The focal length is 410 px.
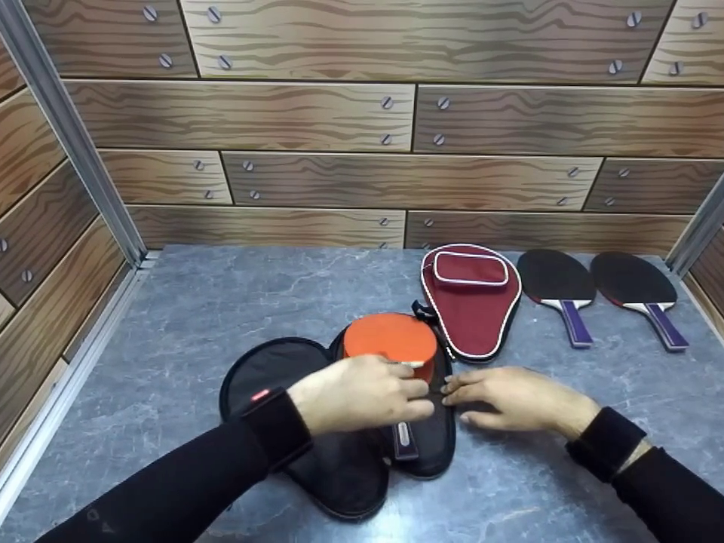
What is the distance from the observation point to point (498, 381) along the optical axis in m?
0.568

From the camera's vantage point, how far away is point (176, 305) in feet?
2.632

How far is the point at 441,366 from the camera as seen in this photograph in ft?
2.250

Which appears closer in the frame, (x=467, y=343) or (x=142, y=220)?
(x=467, y=343)

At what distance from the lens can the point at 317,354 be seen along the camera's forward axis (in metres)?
0.667

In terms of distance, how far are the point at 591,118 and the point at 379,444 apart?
2.079 feet

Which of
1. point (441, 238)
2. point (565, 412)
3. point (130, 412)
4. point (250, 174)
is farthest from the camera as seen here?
point (441, 238)

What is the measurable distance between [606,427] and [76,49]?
0.927 meters

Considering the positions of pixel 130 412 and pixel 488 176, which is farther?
pixel 488 176

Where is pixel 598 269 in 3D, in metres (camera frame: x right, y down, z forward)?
(0.496, -0.003, 0.846)

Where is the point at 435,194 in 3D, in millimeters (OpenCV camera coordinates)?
(146, -154, 807)

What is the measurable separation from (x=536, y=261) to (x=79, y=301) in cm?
91.1

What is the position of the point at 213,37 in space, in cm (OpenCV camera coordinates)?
(-22.6, -35.7, 62.2)

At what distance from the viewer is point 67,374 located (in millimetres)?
733

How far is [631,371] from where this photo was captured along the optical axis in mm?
687

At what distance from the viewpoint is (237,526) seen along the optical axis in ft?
1.765

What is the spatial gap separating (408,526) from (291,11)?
727 millimetres

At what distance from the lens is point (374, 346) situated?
648mm

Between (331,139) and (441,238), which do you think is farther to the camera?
(441,238)

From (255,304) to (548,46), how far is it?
66.4cm

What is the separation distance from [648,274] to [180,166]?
37.78 inches

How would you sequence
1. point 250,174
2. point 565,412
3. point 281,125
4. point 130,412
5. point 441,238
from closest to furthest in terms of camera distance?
point 565,412, point 130,412, point 281,125, point 250,174, point 441,238

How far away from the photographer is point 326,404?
443 mm
